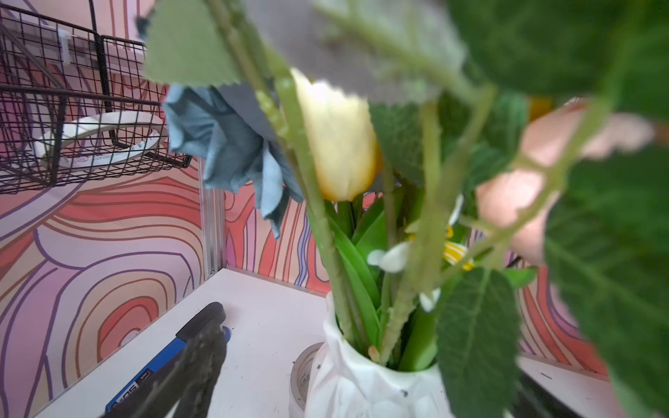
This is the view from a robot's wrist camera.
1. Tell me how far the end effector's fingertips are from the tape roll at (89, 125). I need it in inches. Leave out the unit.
8.9
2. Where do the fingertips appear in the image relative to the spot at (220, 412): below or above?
above
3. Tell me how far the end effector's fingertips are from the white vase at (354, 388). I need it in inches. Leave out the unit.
1.4
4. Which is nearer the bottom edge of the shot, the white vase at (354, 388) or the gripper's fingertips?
the white vase at (354, 388)
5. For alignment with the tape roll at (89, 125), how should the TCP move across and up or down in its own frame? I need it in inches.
left by 7.2 and up by 2.3
